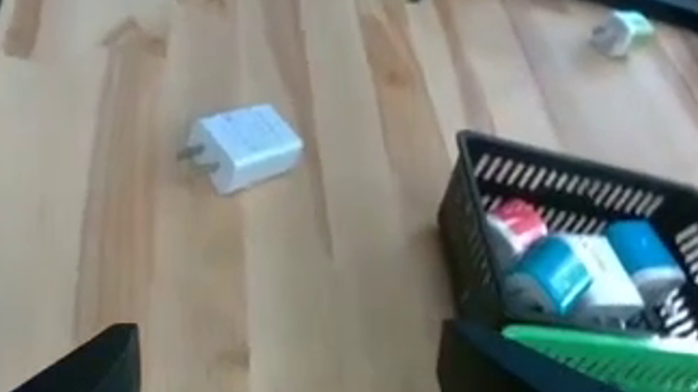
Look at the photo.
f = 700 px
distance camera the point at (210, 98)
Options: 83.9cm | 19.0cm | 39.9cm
39.9cm
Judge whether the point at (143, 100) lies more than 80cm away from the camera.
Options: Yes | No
No
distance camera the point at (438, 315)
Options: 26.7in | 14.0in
14.0in
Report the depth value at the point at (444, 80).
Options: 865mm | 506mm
506mm
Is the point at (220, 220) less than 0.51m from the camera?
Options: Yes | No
Yes
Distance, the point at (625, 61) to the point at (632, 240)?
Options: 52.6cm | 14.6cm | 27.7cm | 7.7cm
27.7cm
